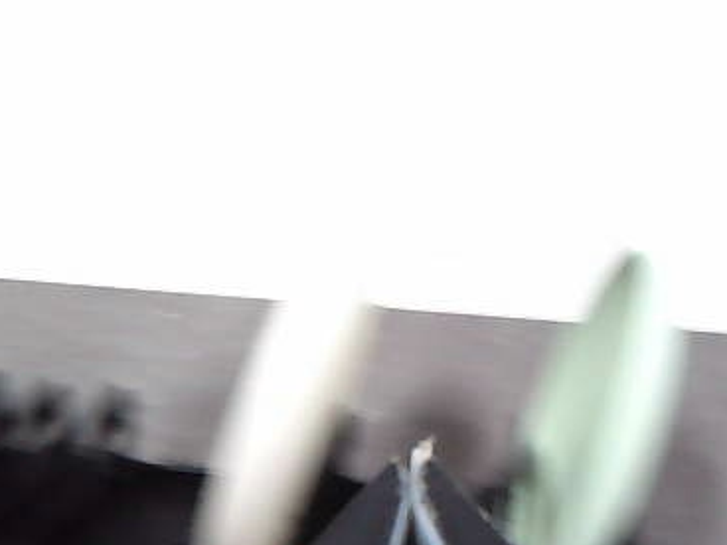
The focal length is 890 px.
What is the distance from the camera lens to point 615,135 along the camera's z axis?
0.738 m

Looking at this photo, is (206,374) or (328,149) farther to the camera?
(328,149)

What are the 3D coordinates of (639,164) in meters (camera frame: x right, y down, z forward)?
(0.232, -0.091, 0.742)

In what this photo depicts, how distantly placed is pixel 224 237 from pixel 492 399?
31.2cm

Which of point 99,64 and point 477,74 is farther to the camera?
point 99,64

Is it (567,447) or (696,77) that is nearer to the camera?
(567,447)

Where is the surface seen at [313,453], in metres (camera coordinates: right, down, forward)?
(-0.025, 0.088, 0.432)

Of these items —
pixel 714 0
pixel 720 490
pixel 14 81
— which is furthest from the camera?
pixel 14 81

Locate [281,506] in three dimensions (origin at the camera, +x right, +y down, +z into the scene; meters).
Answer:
(-0.038, 0.110, 0.415)

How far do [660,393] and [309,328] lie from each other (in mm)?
155

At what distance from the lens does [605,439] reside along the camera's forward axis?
0.372 meters

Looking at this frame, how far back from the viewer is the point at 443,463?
60.0 cm

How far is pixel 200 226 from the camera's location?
0.842 m

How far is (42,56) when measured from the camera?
81.2 cm

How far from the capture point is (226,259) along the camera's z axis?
0.850m

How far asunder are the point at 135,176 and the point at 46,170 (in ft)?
0.282

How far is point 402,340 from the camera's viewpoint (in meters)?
0.770

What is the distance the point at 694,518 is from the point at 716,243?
0.291 meters

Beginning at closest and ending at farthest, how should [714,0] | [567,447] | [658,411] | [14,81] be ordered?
[658,411] < [567,447] < [714,0] < [14,81]

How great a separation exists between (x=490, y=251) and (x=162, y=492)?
1.205 feet

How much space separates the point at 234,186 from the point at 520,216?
0.260 m

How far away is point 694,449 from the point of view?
0.610 metres

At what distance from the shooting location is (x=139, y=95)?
808 millimetres
